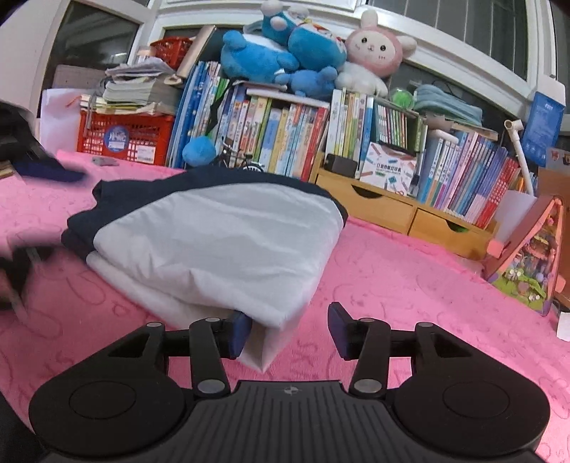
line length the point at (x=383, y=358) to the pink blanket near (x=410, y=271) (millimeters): 363
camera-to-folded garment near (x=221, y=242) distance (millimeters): 178
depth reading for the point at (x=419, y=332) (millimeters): 82
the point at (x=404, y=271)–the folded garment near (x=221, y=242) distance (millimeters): 307
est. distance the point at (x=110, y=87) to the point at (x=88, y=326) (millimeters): 695
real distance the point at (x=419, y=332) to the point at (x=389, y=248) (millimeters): 413
